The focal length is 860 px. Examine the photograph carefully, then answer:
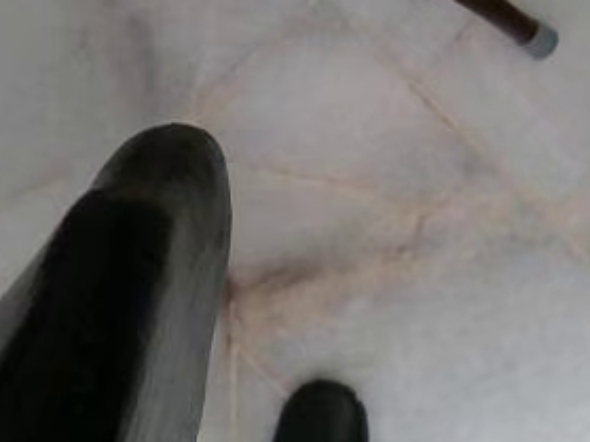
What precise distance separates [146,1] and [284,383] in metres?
0.329

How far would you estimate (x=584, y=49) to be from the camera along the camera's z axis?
66.4 centimetres

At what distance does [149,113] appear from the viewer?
27.42 inches

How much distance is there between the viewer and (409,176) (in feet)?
2.201

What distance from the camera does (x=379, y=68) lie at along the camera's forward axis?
2.219 feet

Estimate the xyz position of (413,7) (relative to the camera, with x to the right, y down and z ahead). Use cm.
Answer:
(9.6, -17.2, 67.6)

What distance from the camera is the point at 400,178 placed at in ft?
2.204

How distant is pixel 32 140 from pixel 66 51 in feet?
0.259

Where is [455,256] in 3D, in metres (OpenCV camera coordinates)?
(0.124, 0.027, 0.665)

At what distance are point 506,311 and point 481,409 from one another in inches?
2.92

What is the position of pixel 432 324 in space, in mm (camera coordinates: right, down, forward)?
(105, 78, 665)

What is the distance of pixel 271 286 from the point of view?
2.229ft

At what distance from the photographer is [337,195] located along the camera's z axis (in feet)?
2.219

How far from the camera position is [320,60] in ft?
2.237

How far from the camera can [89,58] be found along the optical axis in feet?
2.309

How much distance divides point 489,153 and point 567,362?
6.55 inches

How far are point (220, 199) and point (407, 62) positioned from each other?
1.960 feet

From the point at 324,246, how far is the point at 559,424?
8.55 inches
